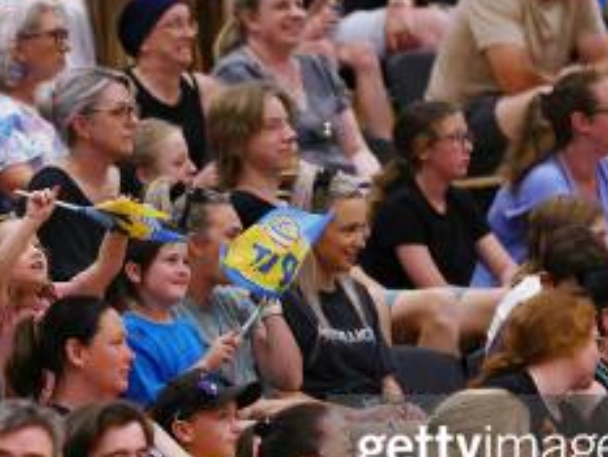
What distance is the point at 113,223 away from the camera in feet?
48.9

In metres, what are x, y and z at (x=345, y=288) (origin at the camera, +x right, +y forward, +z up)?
(0.10, 16.25, -0.15)

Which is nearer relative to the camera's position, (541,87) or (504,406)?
(504,406)

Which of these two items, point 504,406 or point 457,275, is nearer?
point 504,406

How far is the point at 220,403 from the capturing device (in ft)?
47.2

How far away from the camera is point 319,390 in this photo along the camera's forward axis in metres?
15.9

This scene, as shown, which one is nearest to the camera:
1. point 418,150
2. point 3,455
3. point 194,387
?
point 3,455

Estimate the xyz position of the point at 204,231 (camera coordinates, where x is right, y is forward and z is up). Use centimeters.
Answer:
(-23, 1548, -1)

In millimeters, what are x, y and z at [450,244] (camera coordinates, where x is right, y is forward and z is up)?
(385, 17672, -41)

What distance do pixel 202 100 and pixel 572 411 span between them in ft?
12.9

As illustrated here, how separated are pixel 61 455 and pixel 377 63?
773cm

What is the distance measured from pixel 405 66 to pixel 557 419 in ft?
21.2

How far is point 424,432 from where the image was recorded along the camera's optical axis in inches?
540

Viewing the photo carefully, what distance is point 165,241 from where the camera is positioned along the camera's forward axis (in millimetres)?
15013

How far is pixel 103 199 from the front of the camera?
1615 cm

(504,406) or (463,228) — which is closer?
(504,406)

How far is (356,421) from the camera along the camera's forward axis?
14.1 meters

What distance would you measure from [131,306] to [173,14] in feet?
9.05

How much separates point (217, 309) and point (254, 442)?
7.88 ft

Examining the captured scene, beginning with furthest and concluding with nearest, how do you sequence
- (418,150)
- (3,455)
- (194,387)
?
(418,150)
(194,387)
(3,455)

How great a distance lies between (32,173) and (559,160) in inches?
72.5

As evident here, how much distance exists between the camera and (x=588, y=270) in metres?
15.7

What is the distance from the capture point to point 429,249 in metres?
17.6
